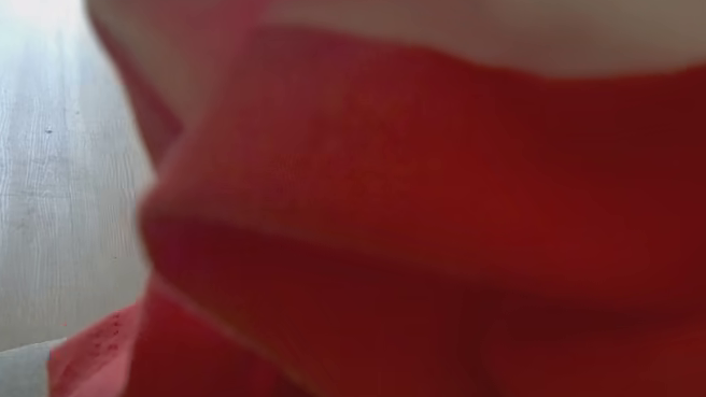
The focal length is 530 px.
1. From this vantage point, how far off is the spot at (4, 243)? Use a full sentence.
The spot at (4, 243) has a depth from the camera of 102.8 centimeters.
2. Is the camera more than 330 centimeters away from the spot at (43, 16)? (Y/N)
N
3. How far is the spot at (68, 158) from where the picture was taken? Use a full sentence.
Relative to the camera, the spot at (68, 158) sits at a depth of 130.1 centimeters.
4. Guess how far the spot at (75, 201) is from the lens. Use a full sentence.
The spot at (75, 201) appears at a camera distance of 117.9 centimeters.
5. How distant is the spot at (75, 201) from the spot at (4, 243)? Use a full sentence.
Taking depth into account, the spot at (4, 243) and the spot at (75, 201) are 16.9 centimeters apart.
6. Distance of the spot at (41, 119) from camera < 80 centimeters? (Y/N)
N
